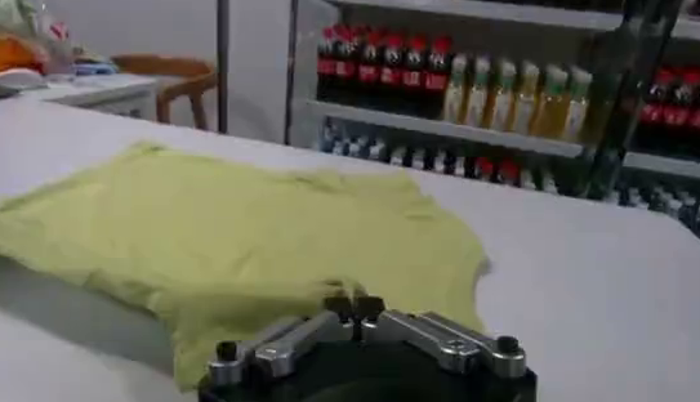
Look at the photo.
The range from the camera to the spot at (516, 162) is 148 cm.
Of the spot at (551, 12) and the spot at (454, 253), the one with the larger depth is the spot at (551, 12).
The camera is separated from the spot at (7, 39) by 105 cm.
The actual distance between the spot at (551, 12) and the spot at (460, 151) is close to 54 cm.
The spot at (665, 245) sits 55 cm from the camera.
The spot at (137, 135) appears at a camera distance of 73 cm.
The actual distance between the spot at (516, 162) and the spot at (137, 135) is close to 120 cm.
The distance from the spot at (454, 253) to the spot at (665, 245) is 31 cm.
